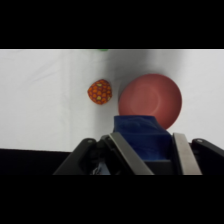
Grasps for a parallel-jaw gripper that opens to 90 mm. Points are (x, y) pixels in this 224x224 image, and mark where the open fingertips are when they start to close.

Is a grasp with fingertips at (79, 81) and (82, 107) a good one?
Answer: No

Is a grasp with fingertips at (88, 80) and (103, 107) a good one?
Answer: Yes

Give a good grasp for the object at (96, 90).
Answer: [[91, 80], [108, 103]]

